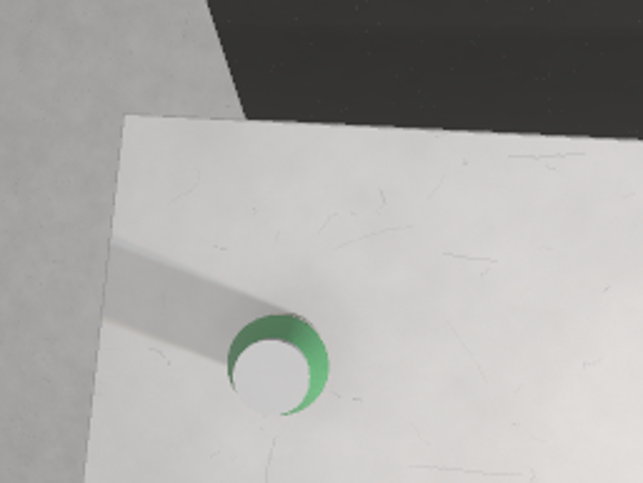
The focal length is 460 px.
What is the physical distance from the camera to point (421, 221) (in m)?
0.312

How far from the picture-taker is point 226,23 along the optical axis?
582 millimetres

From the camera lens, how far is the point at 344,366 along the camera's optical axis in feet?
0.975

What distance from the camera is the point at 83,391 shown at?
0.855m

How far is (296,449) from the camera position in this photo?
288mm

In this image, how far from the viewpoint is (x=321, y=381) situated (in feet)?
0.676

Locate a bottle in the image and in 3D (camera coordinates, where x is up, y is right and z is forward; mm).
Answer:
(276, 364), at (-49, -18, 175)

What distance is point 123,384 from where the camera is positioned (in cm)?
28.9
